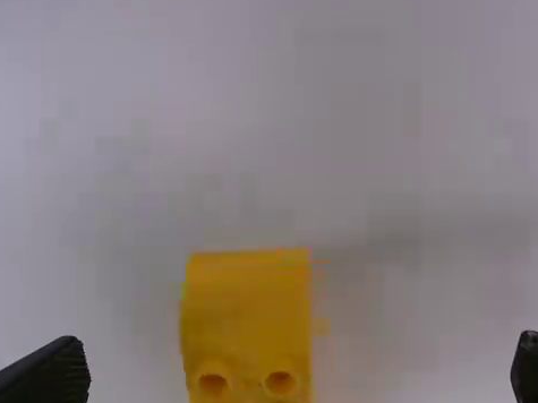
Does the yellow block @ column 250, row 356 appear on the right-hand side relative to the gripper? No
